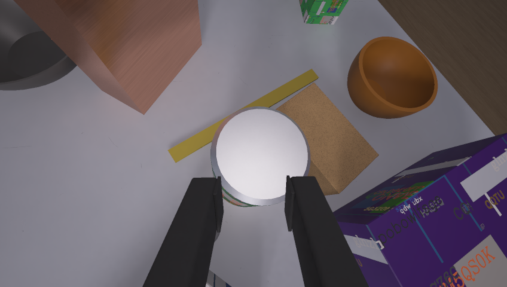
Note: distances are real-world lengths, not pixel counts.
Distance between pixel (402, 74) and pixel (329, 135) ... 16.5cm
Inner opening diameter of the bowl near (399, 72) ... 9.7cm
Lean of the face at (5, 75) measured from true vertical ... 52°
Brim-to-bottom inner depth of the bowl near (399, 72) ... 5.5cm
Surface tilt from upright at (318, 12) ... 0°
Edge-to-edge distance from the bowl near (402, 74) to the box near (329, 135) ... 3.6cm
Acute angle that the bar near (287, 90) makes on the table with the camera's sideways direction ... 35°
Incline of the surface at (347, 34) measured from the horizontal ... 0°
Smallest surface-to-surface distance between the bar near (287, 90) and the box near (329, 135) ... 1.2cm
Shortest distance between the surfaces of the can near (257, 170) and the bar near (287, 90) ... 1.8cm
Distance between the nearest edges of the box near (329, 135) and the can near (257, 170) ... 2.2cm
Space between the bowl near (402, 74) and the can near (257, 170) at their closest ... 12.8cm
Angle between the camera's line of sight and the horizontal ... 71°
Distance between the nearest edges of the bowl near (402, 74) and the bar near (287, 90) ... 3.8cm
